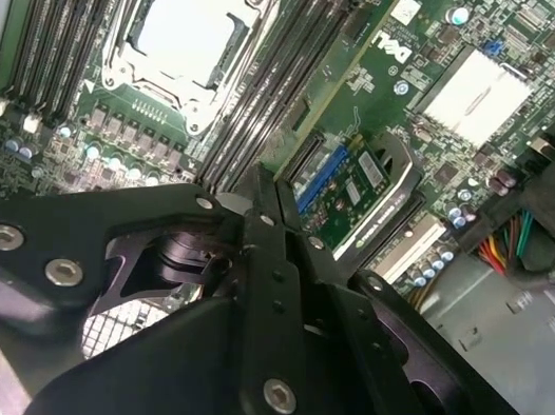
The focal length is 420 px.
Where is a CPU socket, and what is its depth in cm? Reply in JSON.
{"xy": [190, 30], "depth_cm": 22.3}
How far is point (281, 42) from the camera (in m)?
0.229
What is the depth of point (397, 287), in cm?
31.8
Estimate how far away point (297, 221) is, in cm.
14.1
